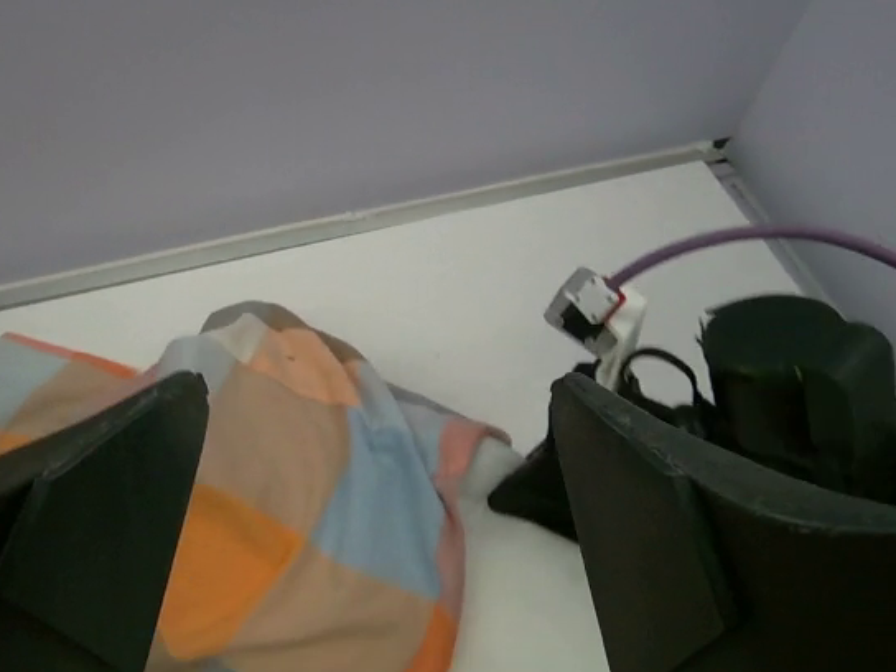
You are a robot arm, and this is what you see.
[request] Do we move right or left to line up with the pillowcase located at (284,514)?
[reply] left
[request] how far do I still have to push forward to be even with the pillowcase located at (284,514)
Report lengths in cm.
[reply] 7.5
